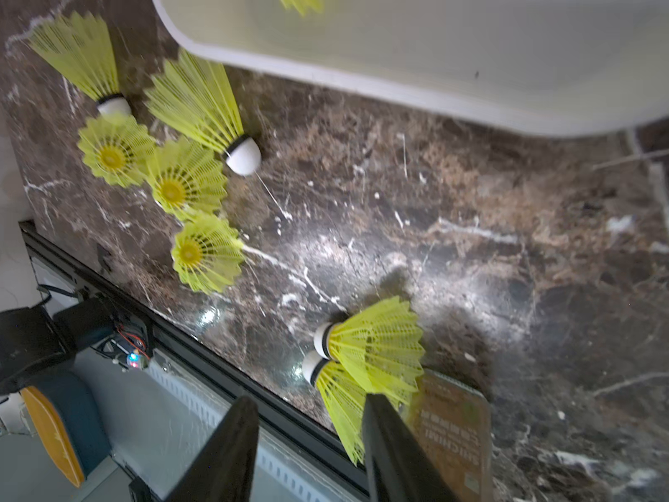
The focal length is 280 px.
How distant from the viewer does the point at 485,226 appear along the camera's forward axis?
172mm

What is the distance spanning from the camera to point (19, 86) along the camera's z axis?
353 mm

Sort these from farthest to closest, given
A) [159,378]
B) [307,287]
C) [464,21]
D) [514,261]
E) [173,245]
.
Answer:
1. [159,378]
2. [173,245]
3. [307,287]
4. [514,261]
5. [464,21]

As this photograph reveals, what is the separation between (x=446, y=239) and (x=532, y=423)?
0.13m

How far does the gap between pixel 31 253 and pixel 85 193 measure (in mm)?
321

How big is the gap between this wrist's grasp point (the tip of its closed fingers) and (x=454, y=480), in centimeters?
10.6

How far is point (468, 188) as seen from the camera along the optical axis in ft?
0.56

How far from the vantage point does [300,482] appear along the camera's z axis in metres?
0.33

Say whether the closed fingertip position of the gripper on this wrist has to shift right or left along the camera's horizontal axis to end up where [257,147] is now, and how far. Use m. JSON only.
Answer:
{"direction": "left", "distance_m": 0.052}

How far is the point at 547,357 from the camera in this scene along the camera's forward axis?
0.18m

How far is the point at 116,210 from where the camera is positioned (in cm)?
33.8

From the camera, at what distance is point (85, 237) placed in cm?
40.0

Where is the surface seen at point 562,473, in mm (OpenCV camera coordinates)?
(148, 136, 198)

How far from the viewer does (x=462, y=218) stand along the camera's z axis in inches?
6.92

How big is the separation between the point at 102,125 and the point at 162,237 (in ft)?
0.39

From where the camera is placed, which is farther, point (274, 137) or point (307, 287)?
point (307, 287)

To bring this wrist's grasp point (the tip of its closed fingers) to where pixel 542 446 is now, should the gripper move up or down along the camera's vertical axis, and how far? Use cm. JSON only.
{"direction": "down", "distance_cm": 7.0}

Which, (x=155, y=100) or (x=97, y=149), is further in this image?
(x=97, y=149)

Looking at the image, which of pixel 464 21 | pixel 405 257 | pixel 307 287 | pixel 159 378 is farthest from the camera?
pixel 159 378

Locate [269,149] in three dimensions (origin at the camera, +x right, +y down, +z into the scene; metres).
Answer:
(-0.052, -0.075, 0.217)

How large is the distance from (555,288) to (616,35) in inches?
4.36

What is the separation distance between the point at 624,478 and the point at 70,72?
1.622 ft

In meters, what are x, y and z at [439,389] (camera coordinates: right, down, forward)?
(0.069, 0.087, 0.197)

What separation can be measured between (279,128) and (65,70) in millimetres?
209

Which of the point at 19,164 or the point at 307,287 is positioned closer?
the point at 307,287

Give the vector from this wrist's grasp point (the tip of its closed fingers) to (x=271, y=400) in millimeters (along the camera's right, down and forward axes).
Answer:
(-64, 106, 216)

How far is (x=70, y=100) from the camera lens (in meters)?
0.31
